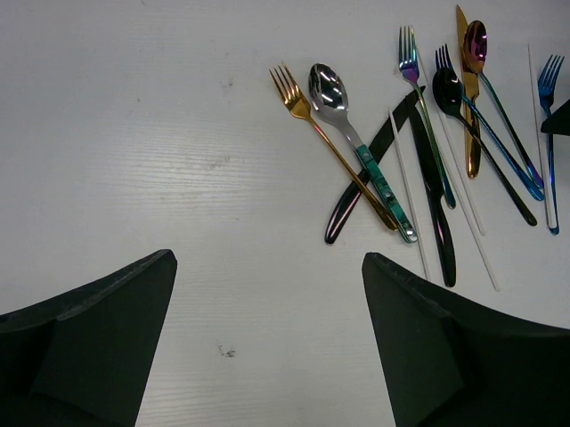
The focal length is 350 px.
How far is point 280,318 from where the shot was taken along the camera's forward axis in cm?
33.9

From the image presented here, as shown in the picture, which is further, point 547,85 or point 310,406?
point 547,85

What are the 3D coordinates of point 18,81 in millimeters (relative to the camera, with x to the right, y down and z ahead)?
(-256, -134, 335)

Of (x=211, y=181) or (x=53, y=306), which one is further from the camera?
(x=211, y=181)

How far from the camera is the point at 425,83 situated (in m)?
0.398

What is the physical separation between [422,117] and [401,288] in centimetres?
34.1

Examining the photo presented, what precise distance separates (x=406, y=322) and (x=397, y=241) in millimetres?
280

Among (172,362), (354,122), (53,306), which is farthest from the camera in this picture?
(354,122)

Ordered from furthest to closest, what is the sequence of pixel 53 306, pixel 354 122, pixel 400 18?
pixel 400 18, pixel 354 122, pixel 53 306

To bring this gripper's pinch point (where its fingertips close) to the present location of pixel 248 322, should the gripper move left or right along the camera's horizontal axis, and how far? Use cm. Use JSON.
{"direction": "left", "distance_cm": 2.7}

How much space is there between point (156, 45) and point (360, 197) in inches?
10.44

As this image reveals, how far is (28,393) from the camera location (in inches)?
2.60

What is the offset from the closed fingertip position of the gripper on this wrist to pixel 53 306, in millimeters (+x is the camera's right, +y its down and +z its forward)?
(-51, 5, -64)

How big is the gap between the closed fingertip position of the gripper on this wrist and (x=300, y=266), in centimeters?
20.3

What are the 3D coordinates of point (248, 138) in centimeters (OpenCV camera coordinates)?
(-3.4, -8.4, 35.9)

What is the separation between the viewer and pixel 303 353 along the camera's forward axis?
0.337m

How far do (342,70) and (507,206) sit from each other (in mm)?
242

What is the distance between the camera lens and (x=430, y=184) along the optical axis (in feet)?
1.240

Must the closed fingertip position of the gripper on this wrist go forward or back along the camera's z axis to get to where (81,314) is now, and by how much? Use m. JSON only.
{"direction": "back", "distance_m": 0.067}

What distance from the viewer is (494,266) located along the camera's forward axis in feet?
1.246

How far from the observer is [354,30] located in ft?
1.294

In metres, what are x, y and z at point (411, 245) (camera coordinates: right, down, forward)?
(0.138, 0.028, 0.369)

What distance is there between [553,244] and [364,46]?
0.313m

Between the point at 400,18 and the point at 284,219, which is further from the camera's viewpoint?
the point at 400,18

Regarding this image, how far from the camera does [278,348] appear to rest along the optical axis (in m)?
0.334

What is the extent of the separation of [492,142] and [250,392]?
38.0 centimetres

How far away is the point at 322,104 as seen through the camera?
360mm
